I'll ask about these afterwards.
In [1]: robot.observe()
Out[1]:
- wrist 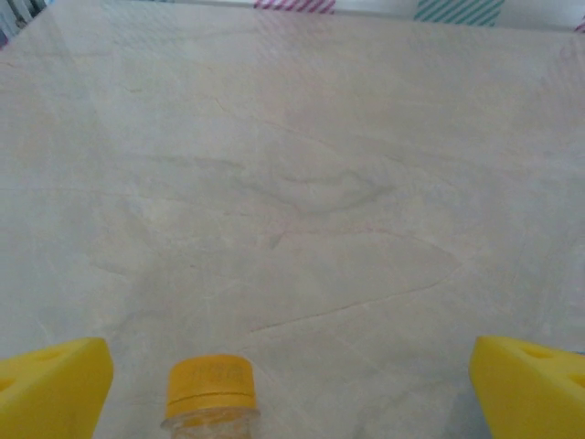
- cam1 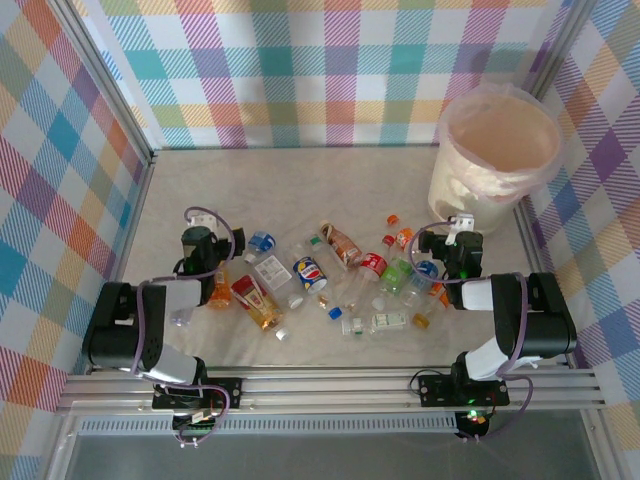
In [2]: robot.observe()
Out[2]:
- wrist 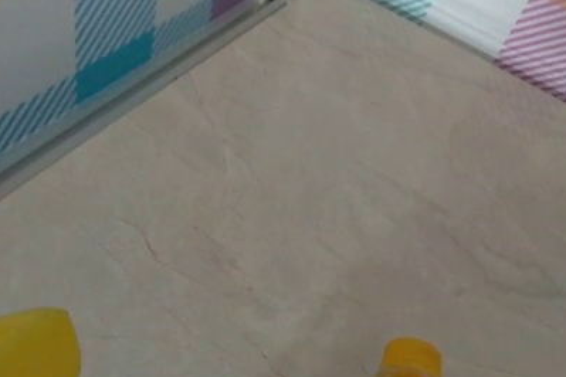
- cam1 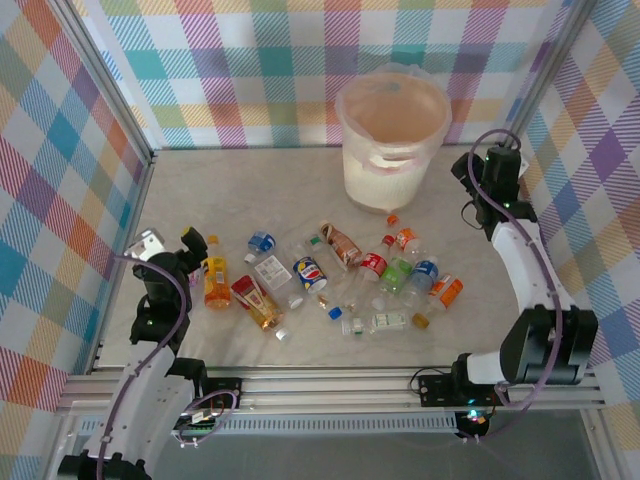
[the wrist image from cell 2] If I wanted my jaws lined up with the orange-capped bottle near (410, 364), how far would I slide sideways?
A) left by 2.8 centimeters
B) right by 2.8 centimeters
B
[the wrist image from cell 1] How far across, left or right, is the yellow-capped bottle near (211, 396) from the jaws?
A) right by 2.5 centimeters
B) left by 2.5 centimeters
B
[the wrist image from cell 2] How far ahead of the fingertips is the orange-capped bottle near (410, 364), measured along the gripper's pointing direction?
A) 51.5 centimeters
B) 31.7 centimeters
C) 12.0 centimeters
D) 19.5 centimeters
C
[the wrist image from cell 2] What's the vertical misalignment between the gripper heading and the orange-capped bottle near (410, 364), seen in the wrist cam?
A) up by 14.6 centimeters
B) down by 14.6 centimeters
B
